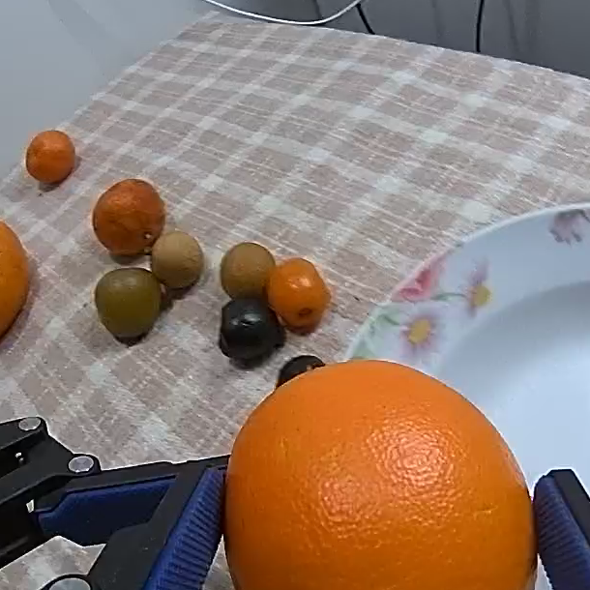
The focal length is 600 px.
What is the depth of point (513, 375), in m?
0.20
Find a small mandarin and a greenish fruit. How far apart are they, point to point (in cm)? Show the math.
Small mandarin: at (297, 292), depth: about 23.4 cm
Greenish fruit: at (128, 302), depth: about 25.2 cm
Difference across the image: about 8.0 cm
Depth difference = 25.2 - 23.4 = 1.8 cm
Distance = sqrt(difference across the image^2 + depth difference^2) = sqrt(8.0^2 + 1.8^2) = 8.2 cm
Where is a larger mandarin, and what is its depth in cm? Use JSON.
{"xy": [128, 215], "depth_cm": 27.9}
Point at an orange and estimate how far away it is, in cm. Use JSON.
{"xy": [369, 566], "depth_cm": 9.3}
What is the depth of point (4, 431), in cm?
14.3
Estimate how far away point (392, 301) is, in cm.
19.9
